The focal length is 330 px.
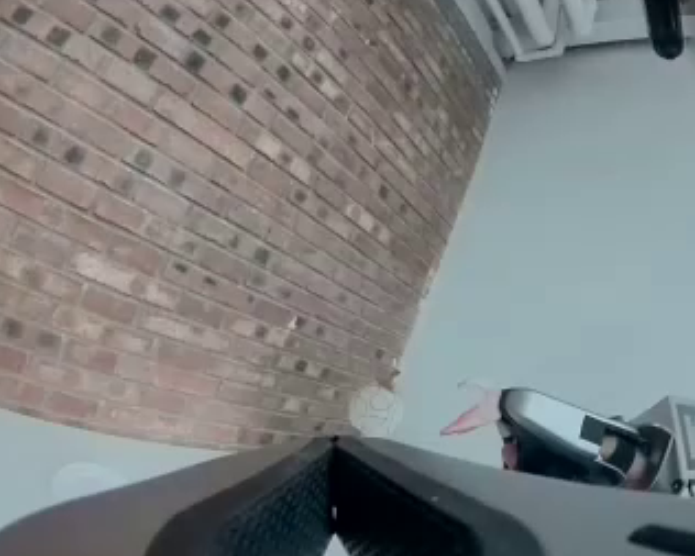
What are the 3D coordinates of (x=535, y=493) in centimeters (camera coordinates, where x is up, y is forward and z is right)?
(-5.2, 6.7, 4.6)

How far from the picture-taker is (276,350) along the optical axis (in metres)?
0.868

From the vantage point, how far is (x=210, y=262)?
705mm

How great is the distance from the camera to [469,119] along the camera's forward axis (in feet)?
4.230

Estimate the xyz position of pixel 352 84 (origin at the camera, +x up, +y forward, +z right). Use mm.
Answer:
(551, 871, 20)

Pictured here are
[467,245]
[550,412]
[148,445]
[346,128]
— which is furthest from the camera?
[467,245]

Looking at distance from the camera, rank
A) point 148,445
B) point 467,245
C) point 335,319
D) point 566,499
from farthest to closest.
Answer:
point 467,245 → point 335,319 → point 148,445 → point 566,499

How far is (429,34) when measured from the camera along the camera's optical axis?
1049 mm

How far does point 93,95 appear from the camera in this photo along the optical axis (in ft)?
1.575

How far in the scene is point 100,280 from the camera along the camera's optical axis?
55.7 cm

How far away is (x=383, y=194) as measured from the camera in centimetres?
102.7

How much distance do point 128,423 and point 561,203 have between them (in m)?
1.529

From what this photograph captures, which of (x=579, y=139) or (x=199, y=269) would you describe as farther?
(x=579, y=139)

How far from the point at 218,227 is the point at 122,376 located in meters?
0.393

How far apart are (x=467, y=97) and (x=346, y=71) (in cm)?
67.1

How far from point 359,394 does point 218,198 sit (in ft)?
1.806

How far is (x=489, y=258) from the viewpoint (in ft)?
3.985

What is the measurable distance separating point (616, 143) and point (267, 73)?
1.321 metres

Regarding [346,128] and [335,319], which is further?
[335,319]

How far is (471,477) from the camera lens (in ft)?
0.258

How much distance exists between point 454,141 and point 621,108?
30.57 inches

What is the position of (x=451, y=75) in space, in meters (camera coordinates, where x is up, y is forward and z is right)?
(0.794, 1.169, 0.416)

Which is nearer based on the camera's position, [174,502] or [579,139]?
[174,502]
